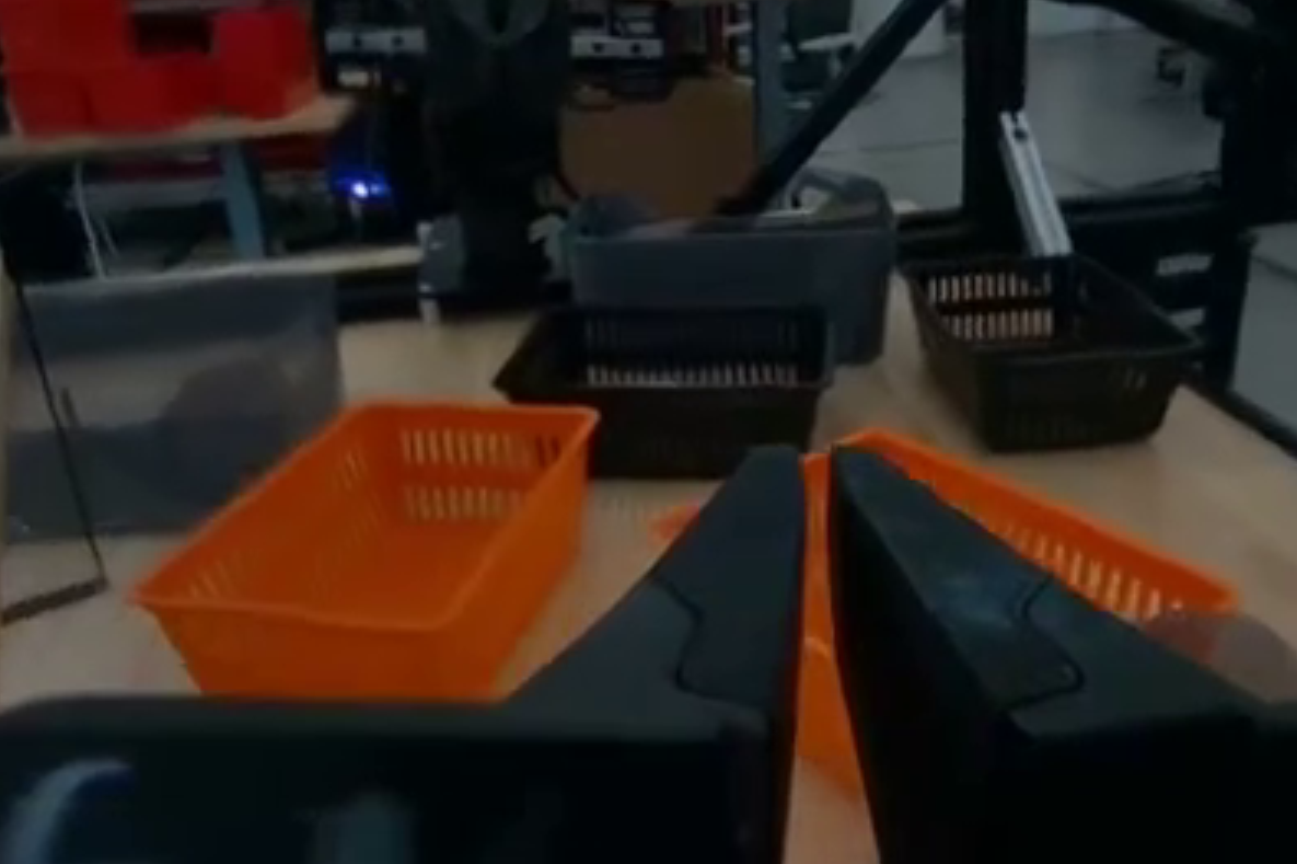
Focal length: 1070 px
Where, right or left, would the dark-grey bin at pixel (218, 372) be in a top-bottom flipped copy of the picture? left
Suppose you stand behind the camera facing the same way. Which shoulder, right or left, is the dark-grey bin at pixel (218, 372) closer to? left
